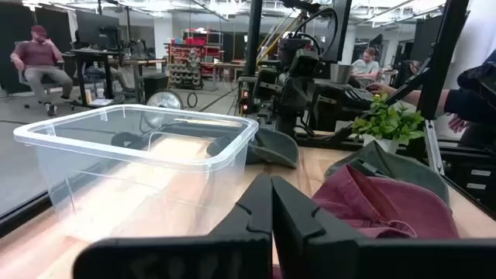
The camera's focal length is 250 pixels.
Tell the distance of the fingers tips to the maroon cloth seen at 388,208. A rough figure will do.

33 centimeters from the fingertips.

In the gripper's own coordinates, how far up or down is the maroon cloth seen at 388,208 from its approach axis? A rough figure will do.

Move the gripper 16 centimeters down.

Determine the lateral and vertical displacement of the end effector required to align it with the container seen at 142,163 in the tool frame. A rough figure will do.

It's 11 centimeters left and 4 centimeters down.

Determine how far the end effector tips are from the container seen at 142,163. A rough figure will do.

Looks like 16 centimeters.

